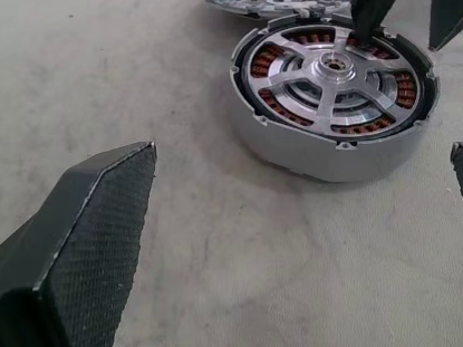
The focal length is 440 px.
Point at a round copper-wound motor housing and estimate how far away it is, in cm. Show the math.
Location: (334, 108)
Opposite edges: (231, 64), (421, 129)
Size in pixels = √((421 − 231)² + (129 − 64)²) = 201 px
Physical size ≈ 9.2 cm
Depth = focal length × physical size ÷ size in pixels = 440 × 9.2 ÷ 201 = 20.1 cm
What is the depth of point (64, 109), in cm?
21.7
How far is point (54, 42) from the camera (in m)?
0.253
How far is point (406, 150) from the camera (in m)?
0.194
